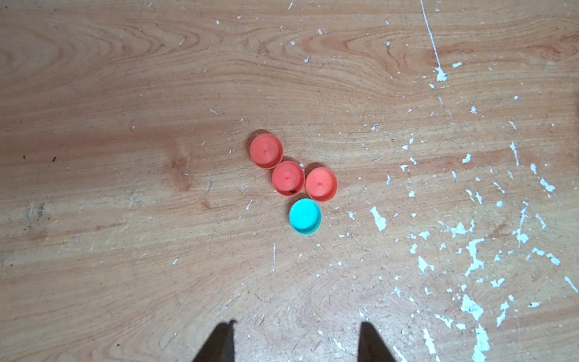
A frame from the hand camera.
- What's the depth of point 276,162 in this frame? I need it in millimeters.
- The camera is 245 millimeters from point 276,162.
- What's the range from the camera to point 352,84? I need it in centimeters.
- Estimated at 26 centimeters.
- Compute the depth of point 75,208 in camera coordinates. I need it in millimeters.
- Point 75,208 sits about 223 millimeters away.
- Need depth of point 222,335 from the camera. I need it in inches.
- Roughly 3 inches from the viewpoint.
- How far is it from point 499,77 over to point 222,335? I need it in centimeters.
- About 33 centimeters apart.
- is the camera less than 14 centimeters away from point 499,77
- No.
